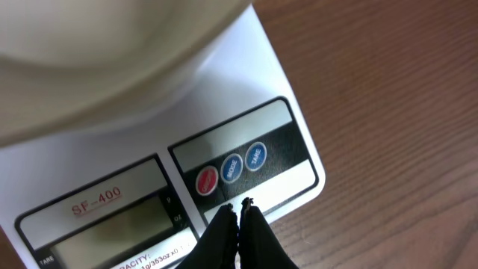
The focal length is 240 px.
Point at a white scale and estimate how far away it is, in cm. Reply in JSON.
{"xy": [113, 195], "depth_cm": 11.4}
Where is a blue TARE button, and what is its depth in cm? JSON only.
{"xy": [256, 154], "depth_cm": 12.8}
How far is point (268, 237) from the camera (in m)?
0.069
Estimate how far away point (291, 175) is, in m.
0.133
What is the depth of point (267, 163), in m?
0.130
